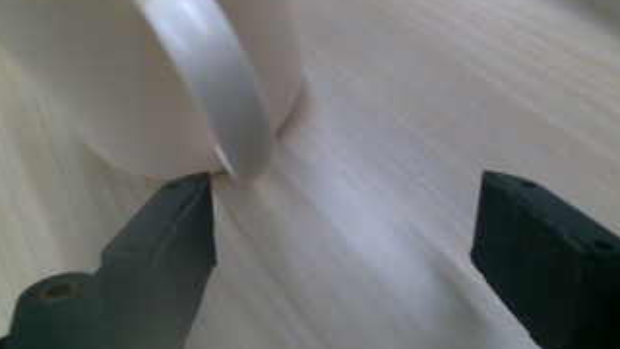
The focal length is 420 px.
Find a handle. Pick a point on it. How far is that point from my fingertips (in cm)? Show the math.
Where the fingertips would meet: pixel (340, 198), depth ~ 11.2 cm
Handle: pixel (206, 66), depth ~ 8.3 cm
Ahead = object depth - fingertip depth = 8.3 - 11.2 = -2.9 cm
Right of the fingertips ~ -2.9 cm
Down from the fingertips ~ -2.8 cm
Distance = sqrt(ahead**2 + right**2 + down**2) = sqrt((-2.9)**2 + (-2.9)**2 + (-2.8)**2) = 5.0 cm
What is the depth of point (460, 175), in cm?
14.1
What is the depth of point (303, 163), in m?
0.15
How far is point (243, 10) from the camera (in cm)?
11.1
